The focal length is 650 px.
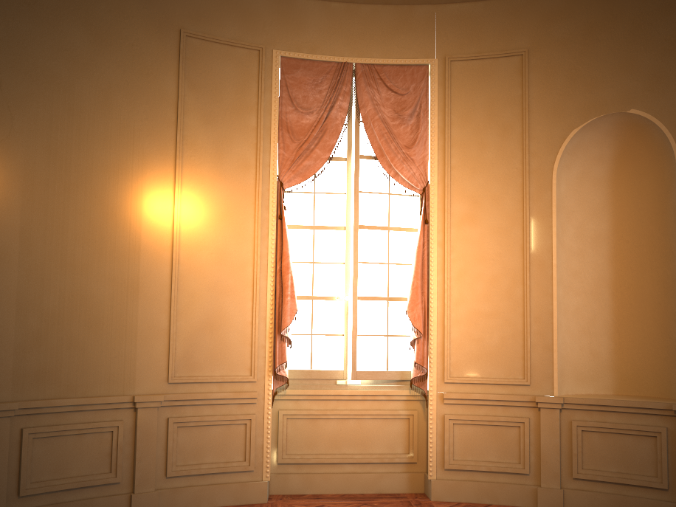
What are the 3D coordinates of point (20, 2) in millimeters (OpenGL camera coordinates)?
(-2168, 1710, -4667)

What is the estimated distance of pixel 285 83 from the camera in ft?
18.7

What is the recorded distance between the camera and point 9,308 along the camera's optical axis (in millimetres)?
4424

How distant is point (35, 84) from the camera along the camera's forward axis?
15.4 feet

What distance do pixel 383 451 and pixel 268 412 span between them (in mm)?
1083

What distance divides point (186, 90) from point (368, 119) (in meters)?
1.53

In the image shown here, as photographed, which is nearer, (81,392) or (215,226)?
(81,392)

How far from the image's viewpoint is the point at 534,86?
5.50 metres

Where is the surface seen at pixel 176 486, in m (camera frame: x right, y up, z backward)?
(-1.24, -1.79, -4.99)

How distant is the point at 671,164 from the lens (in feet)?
16.6

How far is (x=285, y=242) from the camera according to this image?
541cm

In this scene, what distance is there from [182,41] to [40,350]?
262 centimetres

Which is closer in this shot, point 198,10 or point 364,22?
point 198,10

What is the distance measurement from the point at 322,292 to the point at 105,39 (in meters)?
2.60

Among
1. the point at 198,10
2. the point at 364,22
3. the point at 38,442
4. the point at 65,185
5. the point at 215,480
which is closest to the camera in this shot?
the point at 38,442

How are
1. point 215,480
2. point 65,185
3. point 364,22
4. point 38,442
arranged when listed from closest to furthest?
1. point 38,442
2. point 65,185
3. point 215,480
4. point 364,22

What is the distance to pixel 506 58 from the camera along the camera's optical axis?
18.4ft

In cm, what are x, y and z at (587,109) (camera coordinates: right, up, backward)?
(202, 116, -528)

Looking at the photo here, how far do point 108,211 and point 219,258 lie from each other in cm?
91

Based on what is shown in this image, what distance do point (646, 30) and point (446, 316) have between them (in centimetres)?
273

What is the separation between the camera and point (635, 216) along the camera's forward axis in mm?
5394

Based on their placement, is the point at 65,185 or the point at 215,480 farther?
the point at 215,480

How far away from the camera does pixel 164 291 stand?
5.12 meters
